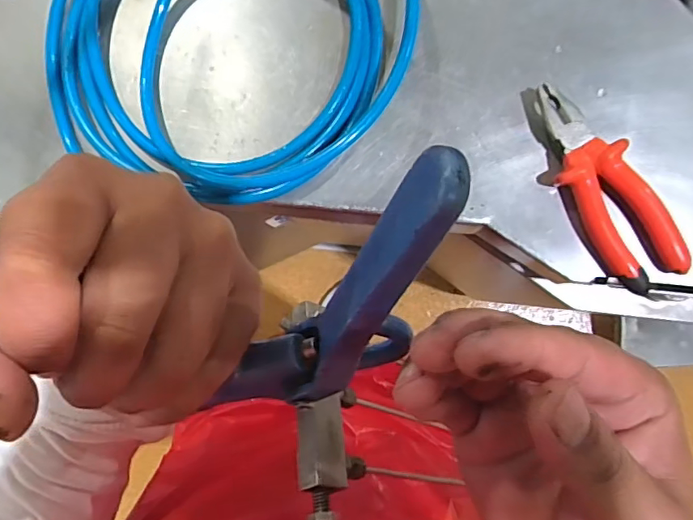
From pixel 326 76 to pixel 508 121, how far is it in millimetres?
173

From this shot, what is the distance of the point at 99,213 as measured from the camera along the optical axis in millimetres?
159

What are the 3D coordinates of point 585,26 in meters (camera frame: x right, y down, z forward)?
(0.215, -0.210, 0.482)

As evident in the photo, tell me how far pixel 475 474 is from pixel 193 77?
1.458ft

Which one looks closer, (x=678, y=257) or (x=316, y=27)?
(x=678, y=257)

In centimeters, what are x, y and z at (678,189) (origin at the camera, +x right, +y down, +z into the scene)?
(29.3, -6.2, 47.5)

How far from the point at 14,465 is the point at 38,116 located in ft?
1.237

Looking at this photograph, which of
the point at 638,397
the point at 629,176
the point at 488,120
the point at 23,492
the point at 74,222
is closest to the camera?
the point at 74,222

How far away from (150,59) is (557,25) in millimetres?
380

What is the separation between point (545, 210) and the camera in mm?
480

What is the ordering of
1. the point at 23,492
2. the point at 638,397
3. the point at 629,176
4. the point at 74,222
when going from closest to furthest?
the point at 74,222 < the point at 638,397 < the point at 23,492 < the point at 629,176

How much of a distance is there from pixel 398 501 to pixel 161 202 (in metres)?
0.215

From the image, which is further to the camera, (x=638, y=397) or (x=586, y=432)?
(x=638, y=397)

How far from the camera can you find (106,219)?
16.1cm

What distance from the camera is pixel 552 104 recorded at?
46.1cm

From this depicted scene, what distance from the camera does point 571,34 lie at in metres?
0.482

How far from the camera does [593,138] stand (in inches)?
17.77

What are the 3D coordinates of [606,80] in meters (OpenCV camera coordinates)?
(0.231, -0.159, 0.477)

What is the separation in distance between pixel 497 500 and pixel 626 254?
30.7 centimetres

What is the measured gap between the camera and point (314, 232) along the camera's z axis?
1.257 meters

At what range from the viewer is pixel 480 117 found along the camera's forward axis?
1.604ft

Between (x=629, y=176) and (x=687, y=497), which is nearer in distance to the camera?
(x=687, y=497)

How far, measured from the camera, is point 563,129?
456 mm
